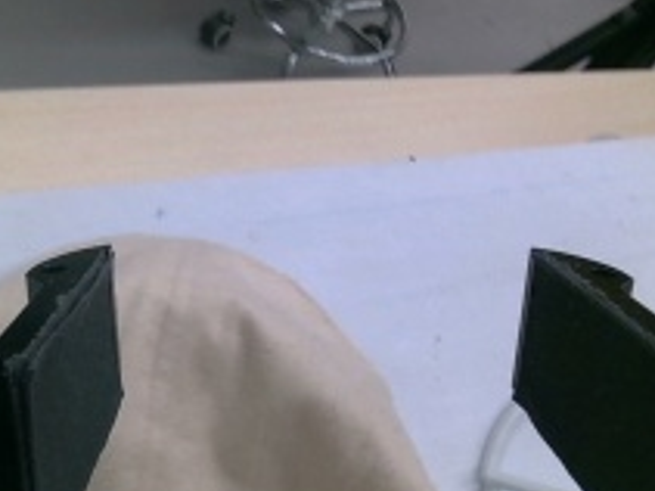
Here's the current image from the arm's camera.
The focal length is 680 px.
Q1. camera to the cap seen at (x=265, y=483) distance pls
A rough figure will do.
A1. The depth is 7 in.

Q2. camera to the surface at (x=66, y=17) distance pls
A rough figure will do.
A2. The depth is 50 in.

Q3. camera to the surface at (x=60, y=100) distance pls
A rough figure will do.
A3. The depth is 12 in.

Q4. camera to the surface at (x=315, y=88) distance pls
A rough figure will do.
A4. The depth is 14 in.

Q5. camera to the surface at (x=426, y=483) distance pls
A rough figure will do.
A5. The depth is 7 in.

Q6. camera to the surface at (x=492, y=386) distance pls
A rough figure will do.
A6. The depth is 11 in.

